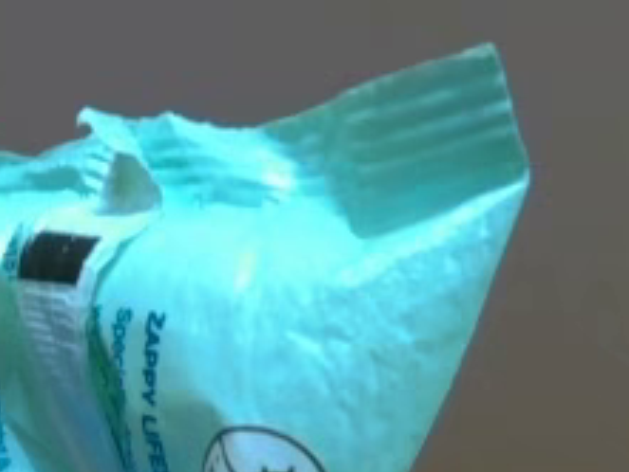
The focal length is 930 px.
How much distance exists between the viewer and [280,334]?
0.078 metres

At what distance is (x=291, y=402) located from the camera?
7.8cm

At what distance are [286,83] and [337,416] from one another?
15.5 cm

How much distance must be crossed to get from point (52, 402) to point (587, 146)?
18.2 cm

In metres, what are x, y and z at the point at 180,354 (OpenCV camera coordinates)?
(-0.011, 0.010, 0.077)

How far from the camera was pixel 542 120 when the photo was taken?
0.234m

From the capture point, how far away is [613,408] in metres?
0.266

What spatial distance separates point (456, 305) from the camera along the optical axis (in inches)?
3.35

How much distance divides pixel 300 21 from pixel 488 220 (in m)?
0.144

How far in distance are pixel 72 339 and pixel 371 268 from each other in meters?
0.028

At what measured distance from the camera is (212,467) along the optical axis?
7.6 centimetres

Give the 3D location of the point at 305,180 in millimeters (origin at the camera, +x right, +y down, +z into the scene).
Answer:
(-1, -5, 94)

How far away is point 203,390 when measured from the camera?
77mm

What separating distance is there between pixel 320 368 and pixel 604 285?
18.9 centimetres

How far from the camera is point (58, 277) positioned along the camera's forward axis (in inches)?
3.31

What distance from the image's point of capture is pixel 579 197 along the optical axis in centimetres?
24.3

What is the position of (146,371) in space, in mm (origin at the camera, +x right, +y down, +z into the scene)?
(-15, 12, 78)
